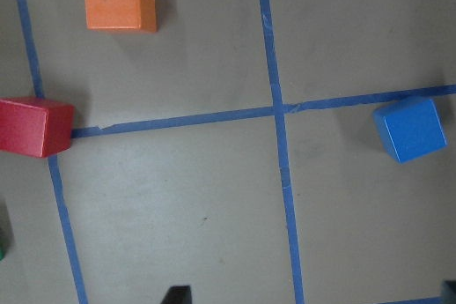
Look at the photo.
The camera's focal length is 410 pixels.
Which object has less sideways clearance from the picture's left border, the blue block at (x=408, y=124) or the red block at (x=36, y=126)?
The red block
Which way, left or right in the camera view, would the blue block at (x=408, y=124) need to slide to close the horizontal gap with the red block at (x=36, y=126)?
Left
